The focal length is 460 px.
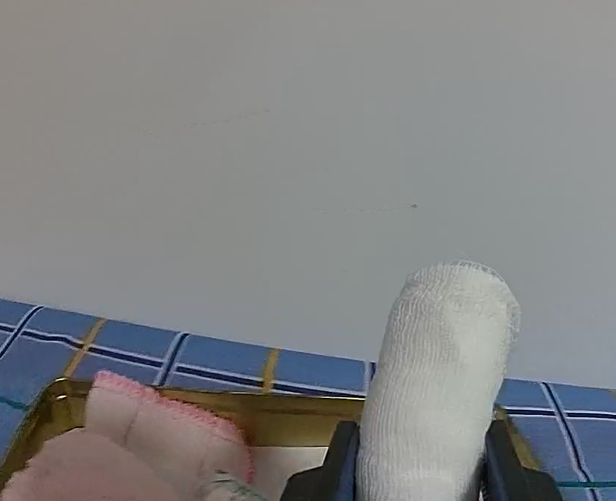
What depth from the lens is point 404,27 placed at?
28.3 cm

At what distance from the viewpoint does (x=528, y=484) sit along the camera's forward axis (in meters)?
0.079

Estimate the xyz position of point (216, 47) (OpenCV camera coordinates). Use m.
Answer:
(-0.073, -0.147, 0.308)

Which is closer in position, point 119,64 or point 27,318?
point 119,64

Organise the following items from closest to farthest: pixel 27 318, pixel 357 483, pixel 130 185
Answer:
pixel 357 483 < pixel 130 185 < pixel 27 318

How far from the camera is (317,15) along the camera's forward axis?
0.290 m

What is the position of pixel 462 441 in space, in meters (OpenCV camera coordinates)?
(0.036, 0.046, 0.099)

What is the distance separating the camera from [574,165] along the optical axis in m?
0.294

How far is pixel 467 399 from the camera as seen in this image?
10.4 cm

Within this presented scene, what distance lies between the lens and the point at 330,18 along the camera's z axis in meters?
0.289

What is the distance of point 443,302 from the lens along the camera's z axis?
114 millimetres

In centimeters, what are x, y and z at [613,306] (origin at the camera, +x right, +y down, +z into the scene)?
(26.1, 4.3, 32.7)

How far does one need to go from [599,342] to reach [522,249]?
0.125m

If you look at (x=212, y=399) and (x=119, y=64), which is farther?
(x=119, y=64)

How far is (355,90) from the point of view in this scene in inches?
12.03

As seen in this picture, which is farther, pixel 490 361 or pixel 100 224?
pixel 100 224

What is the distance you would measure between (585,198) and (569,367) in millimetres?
160

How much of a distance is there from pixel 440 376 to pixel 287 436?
20.4 centimetres

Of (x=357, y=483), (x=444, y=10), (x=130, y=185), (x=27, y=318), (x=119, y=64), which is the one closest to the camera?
(x=357, y=483)

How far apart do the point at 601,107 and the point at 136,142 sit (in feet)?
1.159

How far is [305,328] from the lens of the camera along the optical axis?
14.88 inches

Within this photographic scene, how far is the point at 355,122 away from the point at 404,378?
0.780 ft

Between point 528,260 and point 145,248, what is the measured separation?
314 millimetres
